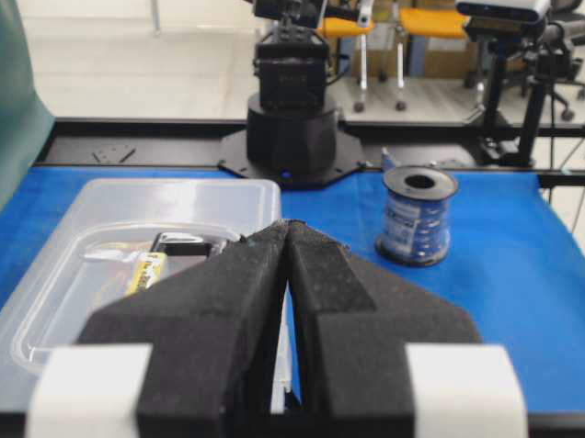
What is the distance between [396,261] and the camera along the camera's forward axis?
607 millimetres

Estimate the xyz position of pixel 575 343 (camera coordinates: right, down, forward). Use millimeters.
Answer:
(43, 19, 89)

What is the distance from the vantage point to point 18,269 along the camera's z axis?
594 millimetres

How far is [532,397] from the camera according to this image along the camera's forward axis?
0.091m

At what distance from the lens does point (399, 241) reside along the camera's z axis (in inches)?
23.23

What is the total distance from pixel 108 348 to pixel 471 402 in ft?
0.116

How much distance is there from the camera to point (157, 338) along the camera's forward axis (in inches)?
2.38

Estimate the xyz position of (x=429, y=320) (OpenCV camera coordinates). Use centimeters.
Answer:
(1.5, 1.1, 6.4)

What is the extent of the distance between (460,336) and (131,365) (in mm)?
33

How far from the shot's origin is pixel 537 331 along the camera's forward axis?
90 millimetres

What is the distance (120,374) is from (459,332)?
34 mm

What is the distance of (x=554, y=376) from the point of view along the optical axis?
3.48 inches

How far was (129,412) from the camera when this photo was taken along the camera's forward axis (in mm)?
52

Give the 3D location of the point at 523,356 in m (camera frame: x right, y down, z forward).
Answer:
(0.037, 0.022, 0.093)

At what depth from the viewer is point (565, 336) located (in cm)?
8.9
